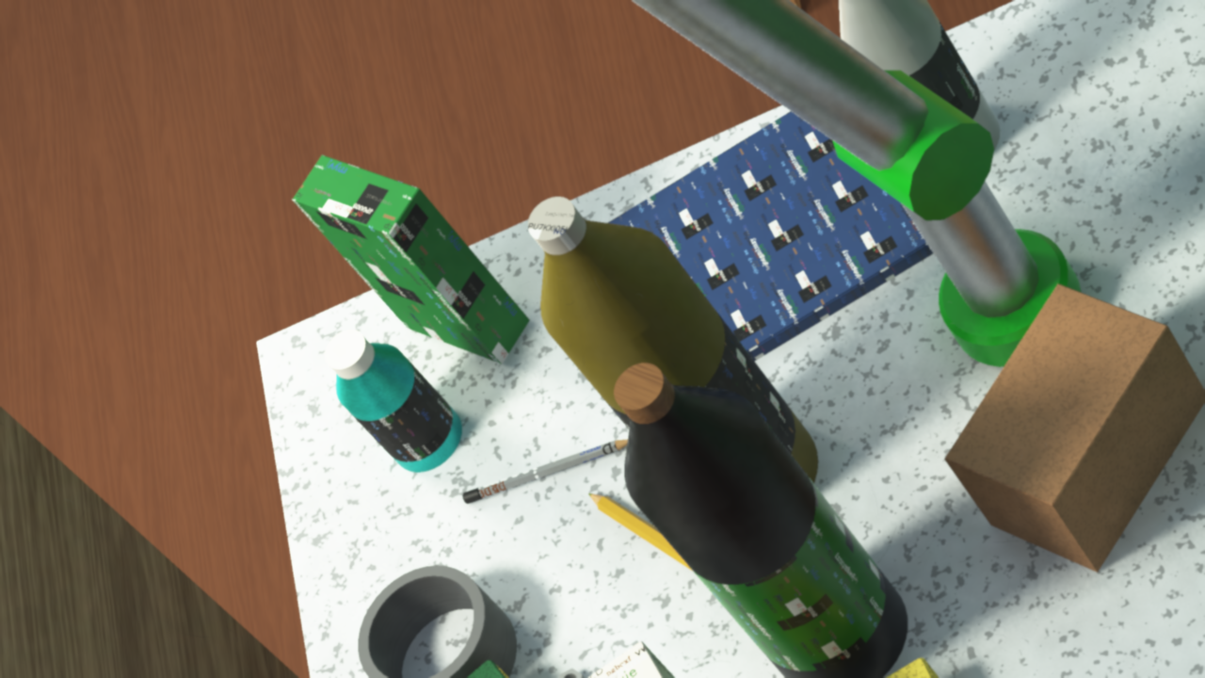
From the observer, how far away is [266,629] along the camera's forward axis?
3470 mm

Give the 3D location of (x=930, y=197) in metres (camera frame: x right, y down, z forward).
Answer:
(0.194, -0.084, 2.095)

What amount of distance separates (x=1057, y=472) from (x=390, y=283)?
0.532m

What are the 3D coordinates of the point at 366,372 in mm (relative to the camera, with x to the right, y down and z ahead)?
(-155, 22, 2331)

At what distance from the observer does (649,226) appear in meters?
2.418

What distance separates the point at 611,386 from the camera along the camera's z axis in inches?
83.69

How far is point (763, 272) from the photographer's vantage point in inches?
92.71

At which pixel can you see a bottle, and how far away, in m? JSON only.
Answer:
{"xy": [393, 401], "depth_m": 2.342}

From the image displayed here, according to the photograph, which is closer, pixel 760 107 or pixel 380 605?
pixel 380 605

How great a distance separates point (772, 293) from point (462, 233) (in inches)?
51.88

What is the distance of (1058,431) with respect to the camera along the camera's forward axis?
2.101 metres

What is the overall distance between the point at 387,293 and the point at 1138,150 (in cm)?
52.1

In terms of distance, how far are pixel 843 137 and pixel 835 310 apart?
0.949 feet

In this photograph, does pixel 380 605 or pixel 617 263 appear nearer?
pixel 617 263

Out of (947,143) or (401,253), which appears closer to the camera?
(947,143)

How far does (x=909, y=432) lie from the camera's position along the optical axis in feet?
7.394

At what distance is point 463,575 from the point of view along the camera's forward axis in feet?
7.492

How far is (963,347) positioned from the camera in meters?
2.251
